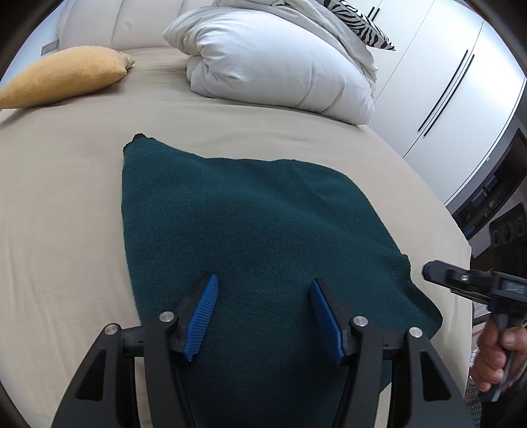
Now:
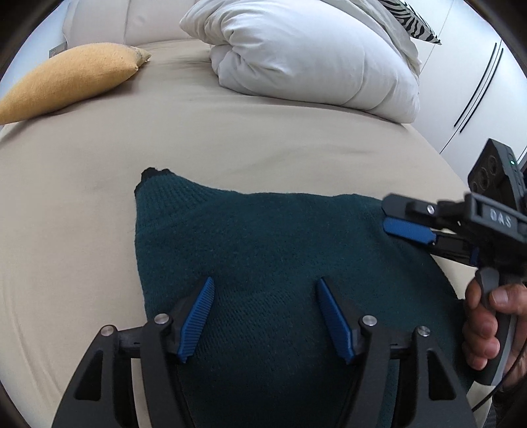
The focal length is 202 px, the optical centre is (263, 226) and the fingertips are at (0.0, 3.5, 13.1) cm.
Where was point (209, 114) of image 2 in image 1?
[180, 109]
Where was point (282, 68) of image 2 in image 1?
[238, 76]
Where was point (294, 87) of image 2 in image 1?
[249, 91]
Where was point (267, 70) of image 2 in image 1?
[227, 78]
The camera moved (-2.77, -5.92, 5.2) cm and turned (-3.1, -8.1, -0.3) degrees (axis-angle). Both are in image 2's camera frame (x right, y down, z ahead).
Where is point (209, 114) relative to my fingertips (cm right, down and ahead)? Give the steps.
Match in image 1: (180, 109)
Lens distortion: too large to triangulate
Depth ≈ 20.5 cm
Right of the camera ≈ -6.4 cm
Down from the camera ≈ -13.3 cm
Offset = (right, down, depth) - fingertips = (-6.4, -13.3, 20.5) - (0.0, 3.5, 13.1) = (-6.4, -16.8, 7.4) cm
Would the fingertips close on that exact spot? no
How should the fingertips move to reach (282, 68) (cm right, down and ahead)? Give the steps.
Match in image 1: (238, 76)
Lens distortion: too large to triangulate
Depth ≈ 20.9 cm
Right of the camera ≈ 2.4 cm
Down from the camera ≈ -21.3 cm
Offset = (right, down, depth) - fingertips = (2.4, -21.3, 20.9) - (0.0, 3.5, 13.1) = (2.4, -24.8, 7.8) cm
Would the fingertips close on that exact spot? no
